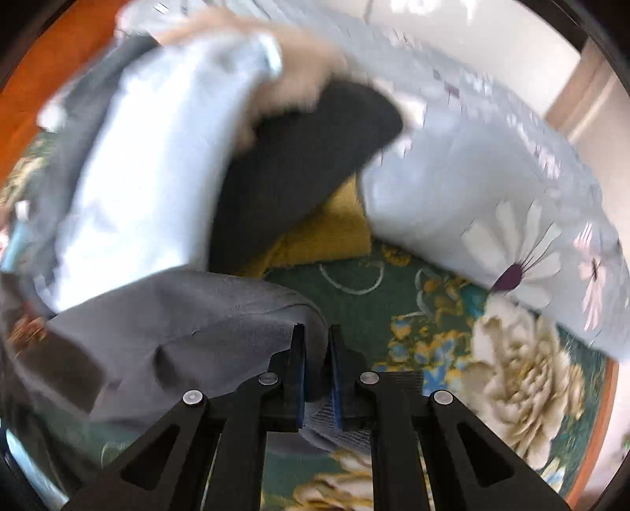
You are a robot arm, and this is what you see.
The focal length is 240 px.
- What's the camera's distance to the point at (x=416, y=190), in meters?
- 0.209 m
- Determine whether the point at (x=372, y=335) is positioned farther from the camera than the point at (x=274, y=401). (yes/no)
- yes
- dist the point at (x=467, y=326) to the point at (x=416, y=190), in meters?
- 0.152 m
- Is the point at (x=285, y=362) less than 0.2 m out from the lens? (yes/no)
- yes
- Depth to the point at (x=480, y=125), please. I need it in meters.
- 0.261 m
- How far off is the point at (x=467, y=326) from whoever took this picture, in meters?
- 0.217 m
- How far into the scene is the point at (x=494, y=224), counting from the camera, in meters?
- 0.207 m
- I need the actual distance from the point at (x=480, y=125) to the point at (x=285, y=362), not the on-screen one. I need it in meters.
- 0.414 m
